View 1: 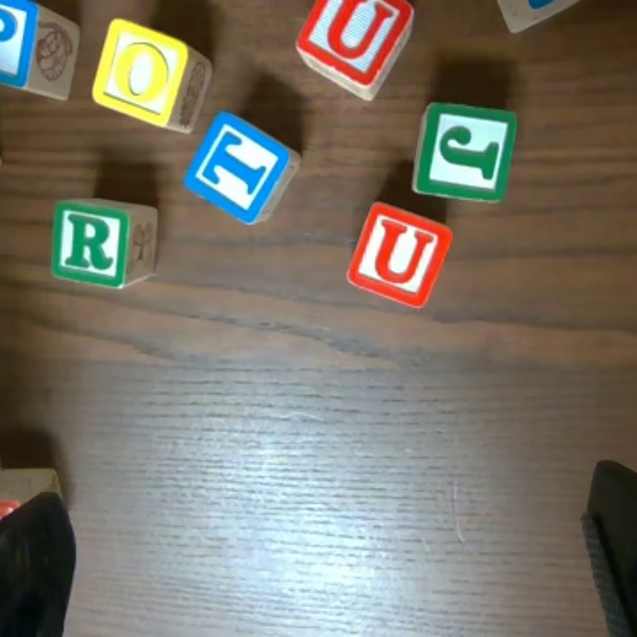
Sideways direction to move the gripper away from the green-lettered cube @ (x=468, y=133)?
left
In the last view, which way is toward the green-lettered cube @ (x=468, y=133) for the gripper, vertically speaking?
up
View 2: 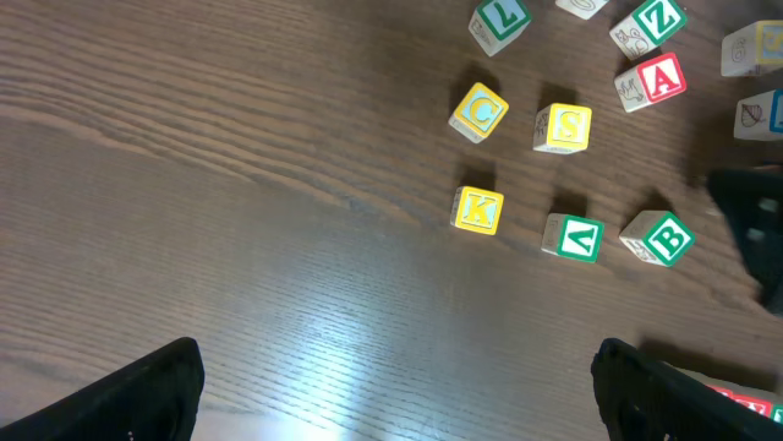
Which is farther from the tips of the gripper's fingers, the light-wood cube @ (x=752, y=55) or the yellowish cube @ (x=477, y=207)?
light-wood cube
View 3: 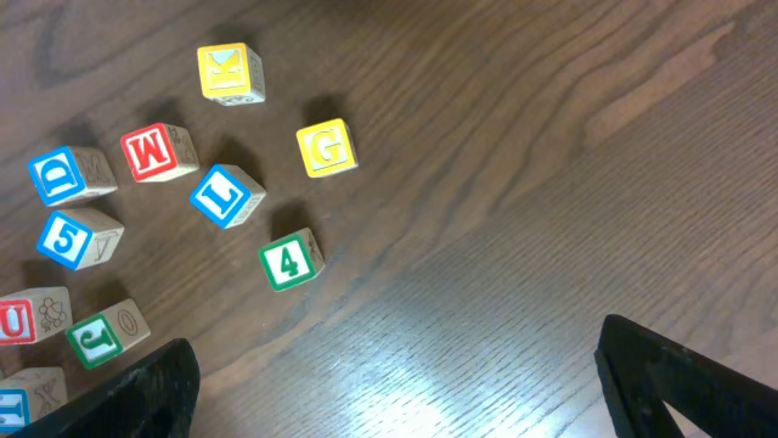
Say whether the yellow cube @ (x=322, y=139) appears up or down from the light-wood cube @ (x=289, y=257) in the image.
up
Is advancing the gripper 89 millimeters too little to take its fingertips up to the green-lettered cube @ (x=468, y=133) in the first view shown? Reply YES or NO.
YES
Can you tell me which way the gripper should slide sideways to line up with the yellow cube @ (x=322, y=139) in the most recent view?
left
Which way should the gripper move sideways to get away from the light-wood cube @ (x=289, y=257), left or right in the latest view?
right
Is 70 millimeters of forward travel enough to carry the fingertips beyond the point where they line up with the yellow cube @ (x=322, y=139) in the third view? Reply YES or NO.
NO
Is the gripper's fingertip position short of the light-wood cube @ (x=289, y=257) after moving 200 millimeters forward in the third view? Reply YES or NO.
NO
